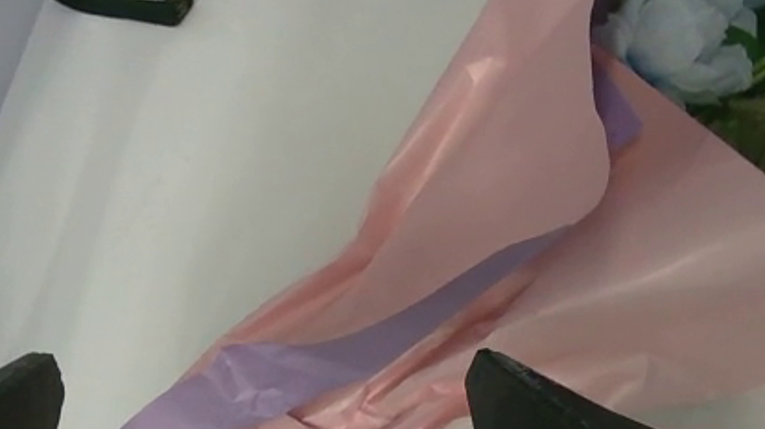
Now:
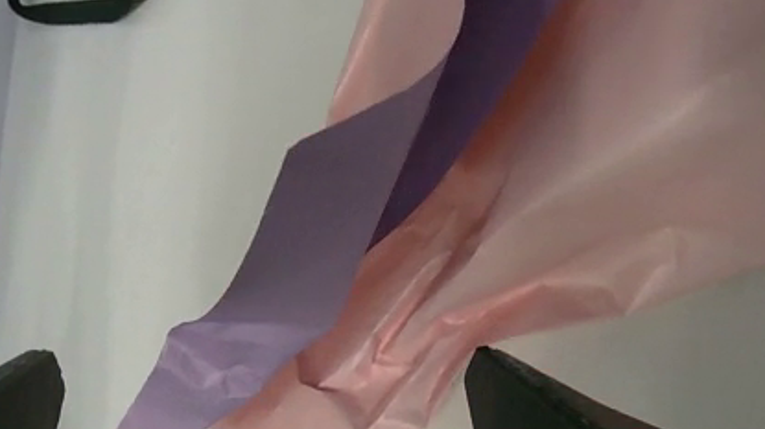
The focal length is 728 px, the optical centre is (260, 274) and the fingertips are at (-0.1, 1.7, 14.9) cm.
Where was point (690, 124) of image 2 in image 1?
[694, 278]
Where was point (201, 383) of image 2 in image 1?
[234, 397]
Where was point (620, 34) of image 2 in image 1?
[656, 193]
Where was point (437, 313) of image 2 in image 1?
[430, 380]
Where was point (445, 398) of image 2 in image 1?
out of view
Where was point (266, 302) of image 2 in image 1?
[336, 341]
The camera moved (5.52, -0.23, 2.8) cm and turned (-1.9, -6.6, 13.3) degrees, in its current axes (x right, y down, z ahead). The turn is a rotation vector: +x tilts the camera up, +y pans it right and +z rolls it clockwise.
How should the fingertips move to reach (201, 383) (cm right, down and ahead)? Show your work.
Same point in image 1: (234, 397)
Lens distortion: small
Without the rotation = (234, 397) rotated by (1.9, 6.6, -13.3) degrees = (343, 366)
Disparity in x = 343 - 201 = 142 px
Pixels from centre = 343 - 260 = 83 px
Depth = (focal length · move right - pixels from centre · move ahead) / disparity = (728 · 5.52 - 83 · 2.8) / 142 = (4018.56 - 232.4) / 142 = 3786.16 / 142 = 26.7 cm
Right of the camera = (x - centre x) · depth / focal length = (201 - 260) · 26.7 / 728 = -2.2 cm
Down from the camera = (y - centre y) · depth / focal length = (383 - 274) · 26.7 / 728 = 4.0 cm
From the fingertips = (right, down, depth) - fingertips = (-2.2, 4.0, 26.7) - (-0.1, 1.7, 14.9) = (-2.1, 2.3, 11.8) cm
Between the fingers? no
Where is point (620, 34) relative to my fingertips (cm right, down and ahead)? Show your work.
Same point in image 1: (656, 193)
Lens distortion: small
Without the rotation = (656, 193) rotated by (1.9, 6.6, -13.3) degrees = (739, 56)
Disparity in x = 739 - 620 = 119 px
Pixels from centre = 739 - 260 = 479 px
Depth = (focal length · move right - pixels from centre · move ahead) / disparity = (728 · 5.52 - 479 · 2.8) / 119 = (4018.56 - 1341.2) / 119 = 2677.36 / 119 = 22.5 cm
Right of the camera ≈ 11.3 cm
Down from the camera ≈ -7.5 cm
From the fingertips = (right, down, depth) - fingertips = (11.3, -7.5, 22.5) - (-0.1, 1.7, 14.9) = (11.4, -9.2, 7.6) cm
Between the fingers? no
